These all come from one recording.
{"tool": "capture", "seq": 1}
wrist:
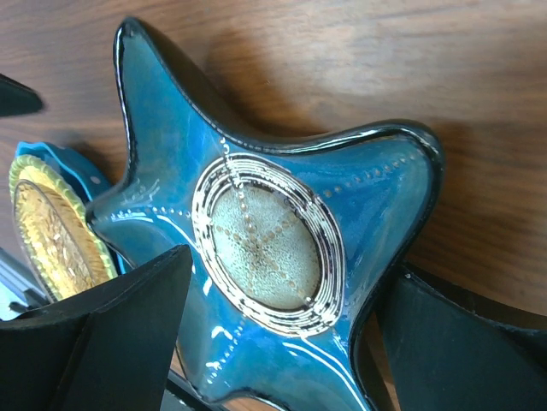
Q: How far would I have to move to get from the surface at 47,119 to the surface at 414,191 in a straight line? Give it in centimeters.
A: I get 32.9 centimeters.
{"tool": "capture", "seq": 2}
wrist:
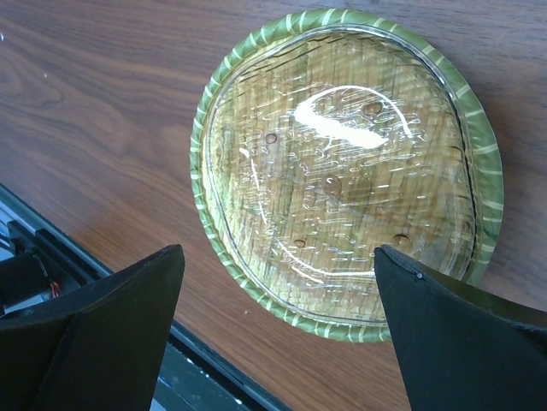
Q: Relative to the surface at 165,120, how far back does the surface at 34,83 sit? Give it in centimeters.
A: The gap is 9.7 centimeters.
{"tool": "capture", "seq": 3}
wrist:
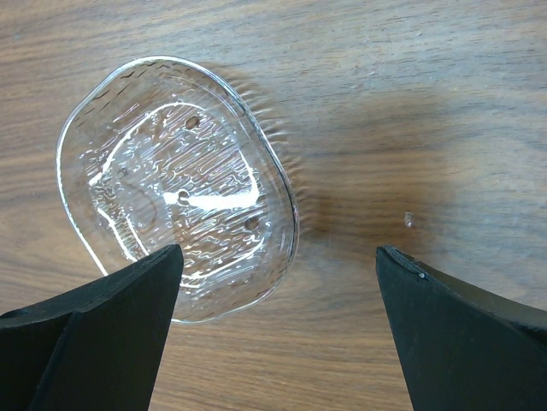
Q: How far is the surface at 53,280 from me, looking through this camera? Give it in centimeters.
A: Estimated at 26.6 centimeters.
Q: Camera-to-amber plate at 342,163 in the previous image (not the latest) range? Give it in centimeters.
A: Roughly 17.6 centimeters from the viewpoint.
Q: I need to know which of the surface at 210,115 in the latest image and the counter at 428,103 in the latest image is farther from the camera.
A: The surface at 210,115 in the latest image is deeper.
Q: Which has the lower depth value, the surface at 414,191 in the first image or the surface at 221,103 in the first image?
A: The surface at 414,191 in the first image, I think.
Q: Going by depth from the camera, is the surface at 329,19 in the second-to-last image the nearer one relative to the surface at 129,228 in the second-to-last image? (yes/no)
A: Yes.
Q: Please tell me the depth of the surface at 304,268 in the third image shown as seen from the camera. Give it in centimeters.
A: The depth is 19.5 centimeters.
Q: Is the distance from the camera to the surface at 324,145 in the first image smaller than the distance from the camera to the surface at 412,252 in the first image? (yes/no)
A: Yes.
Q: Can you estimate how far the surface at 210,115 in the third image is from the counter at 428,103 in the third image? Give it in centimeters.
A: Roughly 11.0 centimeters in a straight line.
